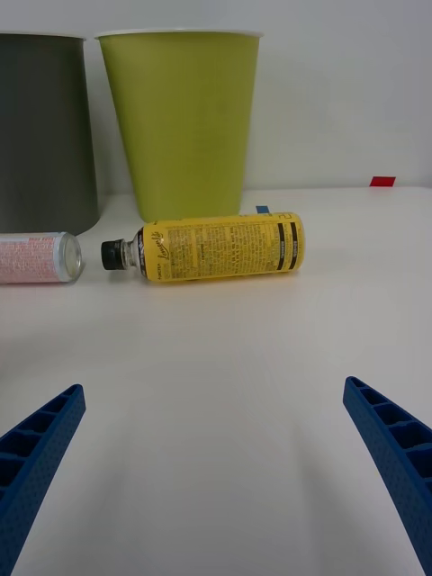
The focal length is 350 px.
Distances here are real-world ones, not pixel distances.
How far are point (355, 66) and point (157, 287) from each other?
18.17 inches

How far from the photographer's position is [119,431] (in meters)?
0.23

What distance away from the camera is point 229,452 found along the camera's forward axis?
0.22 metres

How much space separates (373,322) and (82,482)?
264mm

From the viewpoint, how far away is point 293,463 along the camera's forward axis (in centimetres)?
21.1

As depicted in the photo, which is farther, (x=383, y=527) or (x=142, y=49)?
(x=142, y=49)

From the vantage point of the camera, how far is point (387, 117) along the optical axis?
1.890 feet

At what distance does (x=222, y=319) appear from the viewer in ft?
1.07

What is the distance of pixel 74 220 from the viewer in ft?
1.54

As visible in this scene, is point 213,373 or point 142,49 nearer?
point 213,373

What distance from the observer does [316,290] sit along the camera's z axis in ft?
1.20

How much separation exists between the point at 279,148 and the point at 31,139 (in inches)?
15.04

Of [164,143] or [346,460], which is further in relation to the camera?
[164,143]

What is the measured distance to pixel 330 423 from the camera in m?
0.23

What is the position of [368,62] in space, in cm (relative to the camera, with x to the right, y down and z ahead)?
(23.3, -34.2, 52.8)

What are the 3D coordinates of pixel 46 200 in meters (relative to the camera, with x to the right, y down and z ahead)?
(-0.207, -0.109, 0.432)

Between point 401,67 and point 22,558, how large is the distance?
27.80 inches
